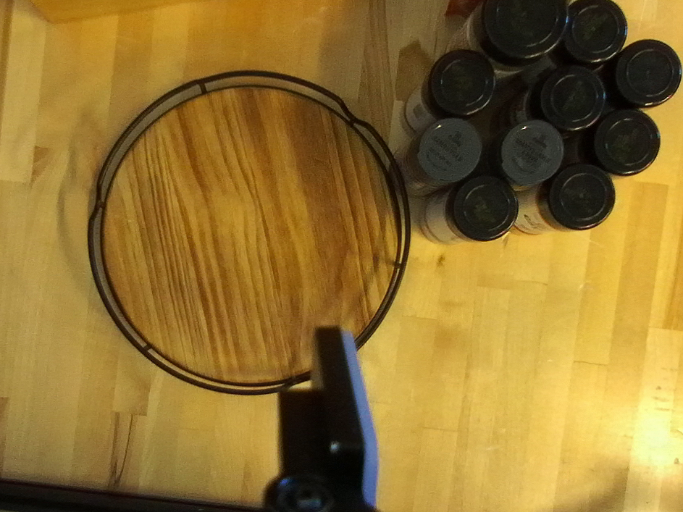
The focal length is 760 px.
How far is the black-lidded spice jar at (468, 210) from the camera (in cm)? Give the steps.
Real size ≈ 3.9 cm
Edges: (466, 180), (470, 240)
Size in the image = sqrt((470 - 466)^2 + (240 - 180)^2) = 60 px
Depth = focal length * real size / size in the image = 760 * 3.9 / 60 = 49.4 cm
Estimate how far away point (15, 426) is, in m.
0.623
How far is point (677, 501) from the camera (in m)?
0.616
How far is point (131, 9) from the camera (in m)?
0.596
